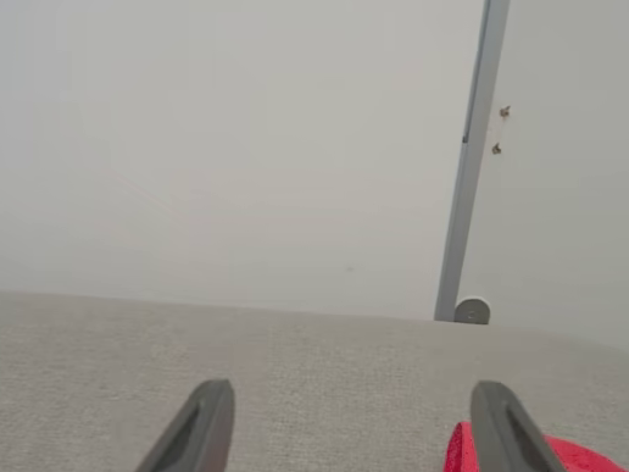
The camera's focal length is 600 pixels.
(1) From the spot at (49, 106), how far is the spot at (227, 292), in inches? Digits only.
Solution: 10.0
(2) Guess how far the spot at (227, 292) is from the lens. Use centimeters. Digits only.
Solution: 67.7
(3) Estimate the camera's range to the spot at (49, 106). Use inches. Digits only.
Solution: 24.2
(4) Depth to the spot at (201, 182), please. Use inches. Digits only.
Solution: 24.9
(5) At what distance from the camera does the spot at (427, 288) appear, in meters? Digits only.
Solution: 0.663
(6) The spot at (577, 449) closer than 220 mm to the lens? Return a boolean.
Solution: false
